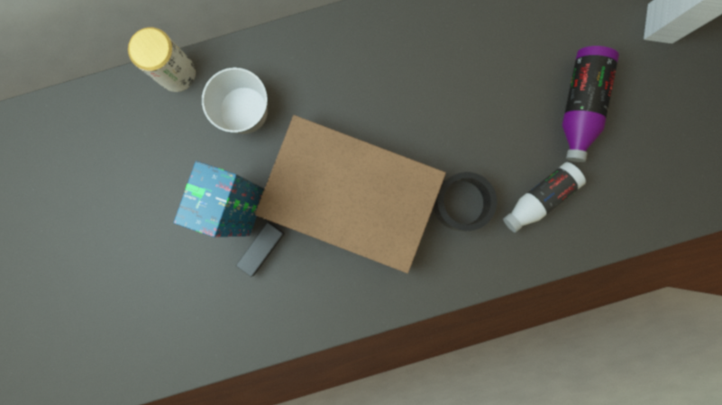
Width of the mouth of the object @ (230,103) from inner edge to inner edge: 4 in
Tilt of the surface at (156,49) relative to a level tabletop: 0°
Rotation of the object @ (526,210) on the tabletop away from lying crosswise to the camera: 38°
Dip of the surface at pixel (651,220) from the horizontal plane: 0°
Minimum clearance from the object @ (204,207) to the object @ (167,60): 7 in
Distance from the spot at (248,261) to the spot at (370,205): 9 in
